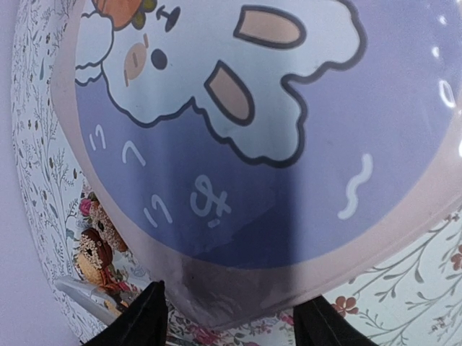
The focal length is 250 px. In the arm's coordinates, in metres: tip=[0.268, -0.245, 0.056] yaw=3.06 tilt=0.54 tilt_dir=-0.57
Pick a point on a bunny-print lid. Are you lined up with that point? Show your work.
Bunny-print lid: pixel (260, 142)
Spot straight below the gripper: (230, 294)
Gap right in the picture ~ 0.015 m
Gap up in the picture ~ 0.063 m
Picture right, in the arm's axes = (cos(yaw), sin(yaw)) = (cos(3.06), sin(3.06)) = (-0.997, 0.082)
Picture up, in the arm's axes = (-sin(yaw), cos(yaw)) = (-0.082, -0.997)
Move = gap right * picture right + gap up * picture up = 0.015 * (-0.997, 0.082) + 0.063 * (-0.082, -0.997) = (-0.020, -0.062) m
New position = tip + move = (0.268, -0.245) + (-0.020, -0.062) = (0.248, -0.307) m
Length of the move = sqrt((-0.020)**2 + (-0.062)**2) = 0.065 m
Lined up (within 0.02 m)? 0.065 >= 0.02, so no
